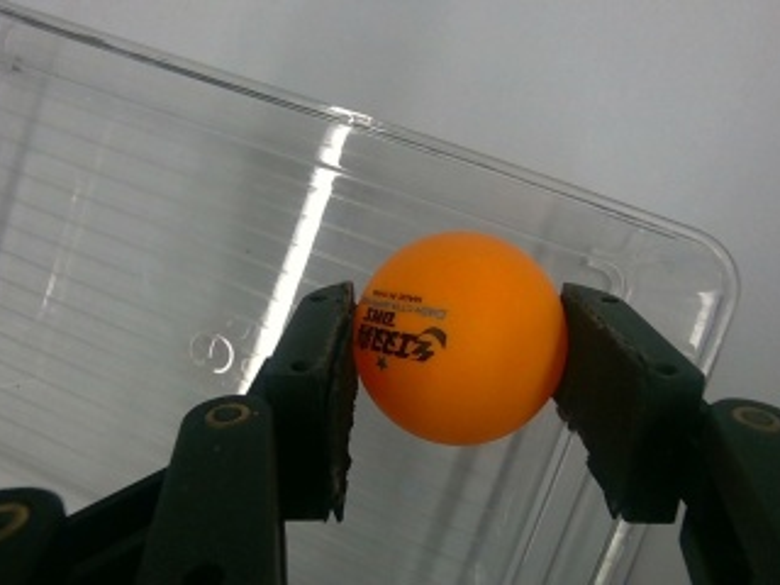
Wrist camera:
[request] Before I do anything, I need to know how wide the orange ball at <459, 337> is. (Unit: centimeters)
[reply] 3.4 centimeters
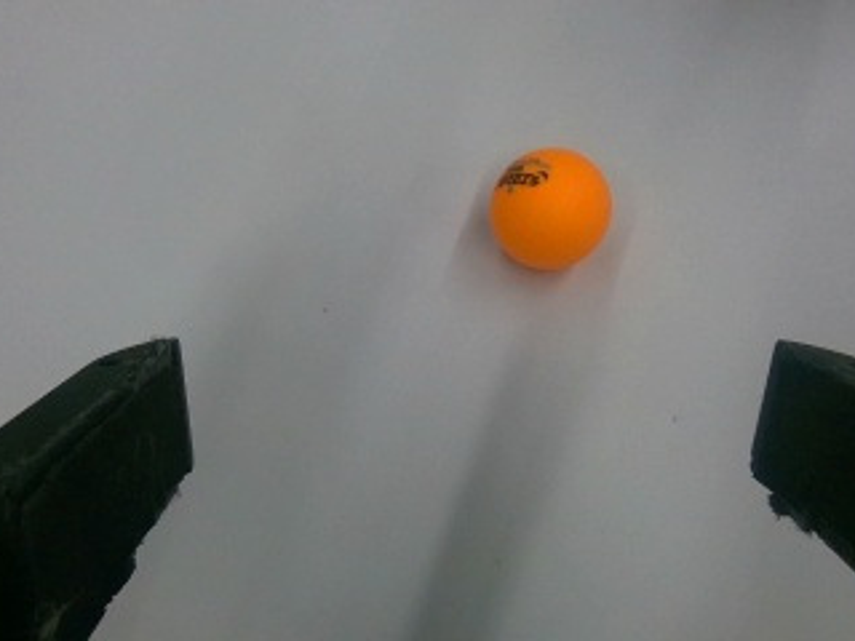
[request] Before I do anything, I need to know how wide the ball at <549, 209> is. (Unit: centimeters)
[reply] 3.9 centimeters
